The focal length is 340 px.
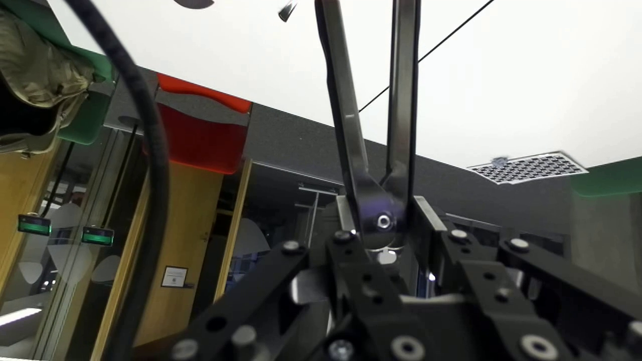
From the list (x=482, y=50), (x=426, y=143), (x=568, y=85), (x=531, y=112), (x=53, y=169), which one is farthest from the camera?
(x=53, y=169)

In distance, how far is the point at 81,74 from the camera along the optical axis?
1497mm

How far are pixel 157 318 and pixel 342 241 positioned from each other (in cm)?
435.0

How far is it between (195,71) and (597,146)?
43.22 inches

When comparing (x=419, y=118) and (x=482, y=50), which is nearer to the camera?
(x=482, y=50)

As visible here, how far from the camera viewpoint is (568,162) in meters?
1.056

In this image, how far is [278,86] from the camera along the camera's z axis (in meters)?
0.898

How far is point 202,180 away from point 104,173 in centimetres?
108.2

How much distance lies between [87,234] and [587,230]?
3712 mm

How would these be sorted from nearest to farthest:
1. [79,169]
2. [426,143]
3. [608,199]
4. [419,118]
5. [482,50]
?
1. [482,50]
2. [419,118]
3. [426,143]
4. [608,199]
5. [79,169]

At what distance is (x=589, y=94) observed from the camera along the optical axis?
729mm

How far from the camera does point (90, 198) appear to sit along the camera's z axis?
3514 mm

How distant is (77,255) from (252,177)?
2051 mm

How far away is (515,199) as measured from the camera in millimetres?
3948

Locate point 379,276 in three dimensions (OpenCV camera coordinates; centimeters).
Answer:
(1.8, 2.8, 9.9)

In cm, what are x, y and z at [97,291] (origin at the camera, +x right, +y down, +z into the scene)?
(-219.0, 111.7, 343.8)

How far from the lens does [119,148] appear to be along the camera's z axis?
3740mm

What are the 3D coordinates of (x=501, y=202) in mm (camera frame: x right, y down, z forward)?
(2224, 273, 4109)

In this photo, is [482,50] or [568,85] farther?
[568,85]

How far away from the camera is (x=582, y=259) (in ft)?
5.602

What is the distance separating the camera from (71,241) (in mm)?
3333

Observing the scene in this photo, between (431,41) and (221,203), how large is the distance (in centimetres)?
505.6
